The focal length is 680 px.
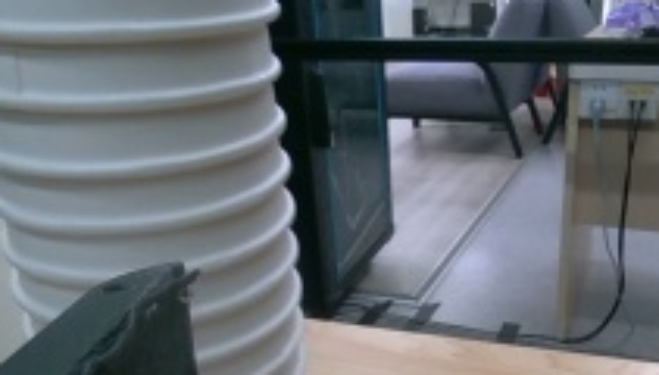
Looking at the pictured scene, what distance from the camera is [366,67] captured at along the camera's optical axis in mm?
2043

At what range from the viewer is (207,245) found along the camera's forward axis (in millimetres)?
191

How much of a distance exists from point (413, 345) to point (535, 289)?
158.4cm

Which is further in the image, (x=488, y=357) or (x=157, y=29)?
(x=488, y=357)

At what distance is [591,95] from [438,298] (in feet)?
2.602

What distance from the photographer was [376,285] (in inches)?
83.27

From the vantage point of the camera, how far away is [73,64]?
172 millimetres

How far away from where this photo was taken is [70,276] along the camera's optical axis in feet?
0.622

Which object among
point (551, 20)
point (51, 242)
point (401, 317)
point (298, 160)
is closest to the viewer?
point (51, 242)

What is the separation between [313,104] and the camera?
5.628ft

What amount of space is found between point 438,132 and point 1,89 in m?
3.830

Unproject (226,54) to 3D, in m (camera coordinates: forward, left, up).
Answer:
(0.183, 0.026, 0.033)

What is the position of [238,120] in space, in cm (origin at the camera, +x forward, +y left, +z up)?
(19.0, 2.3, 1.7)

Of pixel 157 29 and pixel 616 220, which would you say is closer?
pixel 157 29

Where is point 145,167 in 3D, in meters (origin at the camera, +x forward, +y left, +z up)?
(0.179, 0.045, 0.005)

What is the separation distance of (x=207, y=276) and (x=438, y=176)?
2.983 meters

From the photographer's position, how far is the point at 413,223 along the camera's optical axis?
2.587 m

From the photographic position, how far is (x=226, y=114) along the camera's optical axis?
18.7cm

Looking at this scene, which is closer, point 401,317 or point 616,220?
point 616,220

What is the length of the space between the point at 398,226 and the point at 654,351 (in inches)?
45.08

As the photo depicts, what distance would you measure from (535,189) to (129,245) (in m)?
2.842

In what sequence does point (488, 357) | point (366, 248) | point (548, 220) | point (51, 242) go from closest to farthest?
point (51, 242) < point (488, 357) < point (366, 248) < point (548, 220)

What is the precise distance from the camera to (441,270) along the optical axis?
2.188 metres
